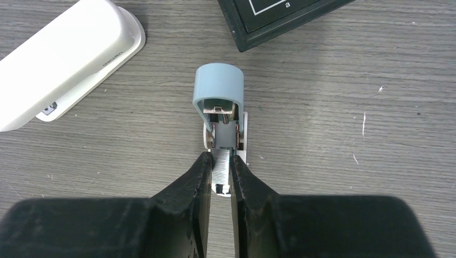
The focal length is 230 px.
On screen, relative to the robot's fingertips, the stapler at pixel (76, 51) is higher.
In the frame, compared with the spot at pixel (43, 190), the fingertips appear higher.
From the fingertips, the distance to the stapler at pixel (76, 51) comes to 10 cm.
